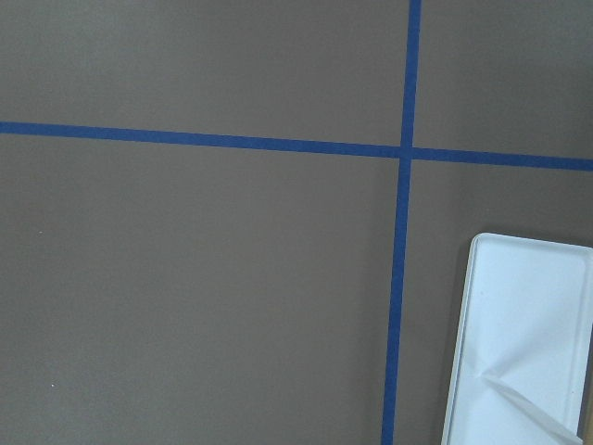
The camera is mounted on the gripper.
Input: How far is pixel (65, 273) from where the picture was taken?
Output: About 14.5in.
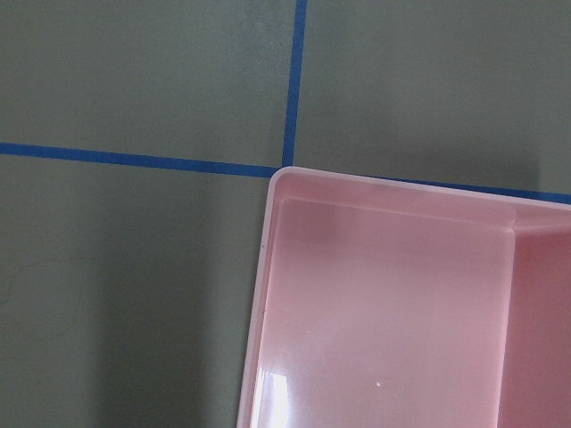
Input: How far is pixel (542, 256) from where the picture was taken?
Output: About 13.8in.
